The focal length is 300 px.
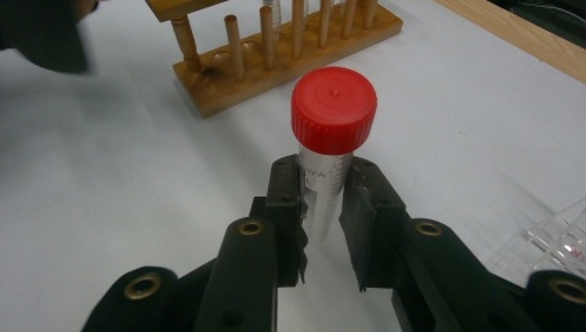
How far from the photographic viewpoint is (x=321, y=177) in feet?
0.277

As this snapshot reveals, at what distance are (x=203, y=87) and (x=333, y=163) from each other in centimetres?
22.0

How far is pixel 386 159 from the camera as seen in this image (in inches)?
9.54

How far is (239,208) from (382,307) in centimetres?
11.4

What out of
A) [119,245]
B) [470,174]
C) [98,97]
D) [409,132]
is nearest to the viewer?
[119,245]

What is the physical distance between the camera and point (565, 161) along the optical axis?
0.241m

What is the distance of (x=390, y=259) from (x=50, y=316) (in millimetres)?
207

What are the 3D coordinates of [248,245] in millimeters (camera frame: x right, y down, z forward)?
(-10, 17, 65)

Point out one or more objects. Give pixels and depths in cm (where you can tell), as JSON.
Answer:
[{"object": "wooden rack", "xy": [290, 42]}, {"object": "clear tube", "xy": [321, 198]}, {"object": "white mat", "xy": [448, 139], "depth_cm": 25.4}]

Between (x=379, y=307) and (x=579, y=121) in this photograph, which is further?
(x=579, y=121)

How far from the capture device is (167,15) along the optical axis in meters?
0.217

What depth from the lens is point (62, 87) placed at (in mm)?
289

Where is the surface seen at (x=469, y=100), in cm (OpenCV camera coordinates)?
(16.5, -6.1, 27.9)

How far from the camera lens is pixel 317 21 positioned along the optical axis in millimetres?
318

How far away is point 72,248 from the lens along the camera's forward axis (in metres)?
0.201

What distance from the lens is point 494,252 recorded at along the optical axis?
0.200 metres

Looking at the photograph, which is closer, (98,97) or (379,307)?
(379,307)

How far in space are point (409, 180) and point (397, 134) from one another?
45mm
